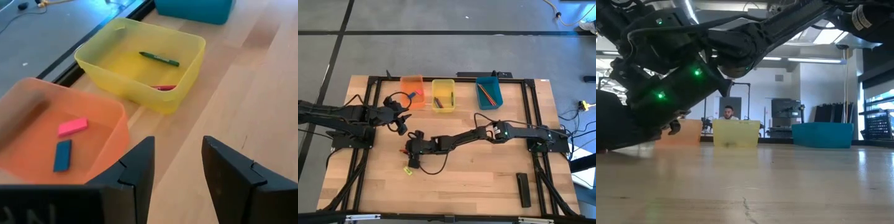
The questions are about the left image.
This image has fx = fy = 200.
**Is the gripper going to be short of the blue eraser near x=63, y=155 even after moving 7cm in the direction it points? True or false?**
True.

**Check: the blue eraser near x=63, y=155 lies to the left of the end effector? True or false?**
True.

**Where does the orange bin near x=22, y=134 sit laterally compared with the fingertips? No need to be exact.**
24cm left.

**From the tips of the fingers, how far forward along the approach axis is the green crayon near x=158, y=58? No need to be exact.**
31cm.

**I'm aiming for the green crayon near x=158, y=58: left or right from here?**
Left.

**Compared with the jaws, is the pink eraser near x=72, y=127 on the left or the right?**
Left.

